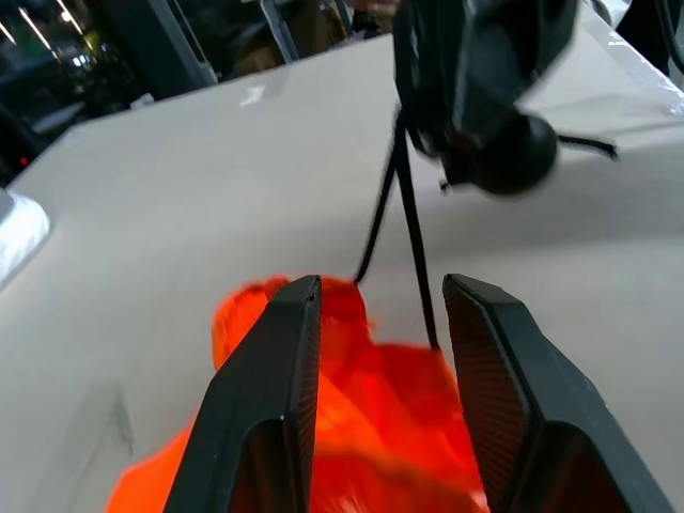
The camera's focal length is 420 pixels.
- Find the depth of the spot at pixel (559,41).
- ~7.9 centimeters.
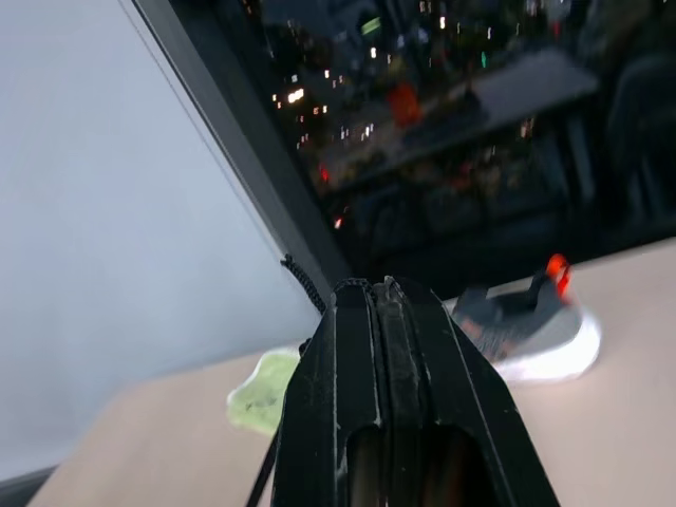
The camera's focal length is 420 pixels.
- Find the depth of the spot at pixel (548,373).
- ~42.9 centimeters.
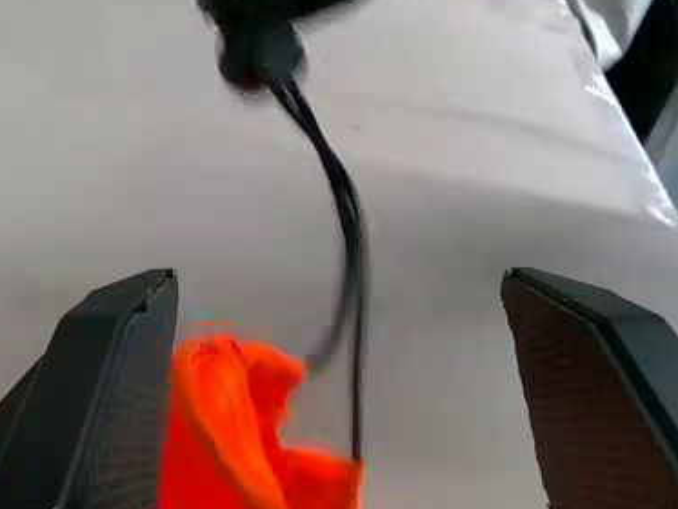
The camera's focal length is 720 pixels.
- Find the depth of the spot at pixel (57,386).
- ~6.7 centimeters.
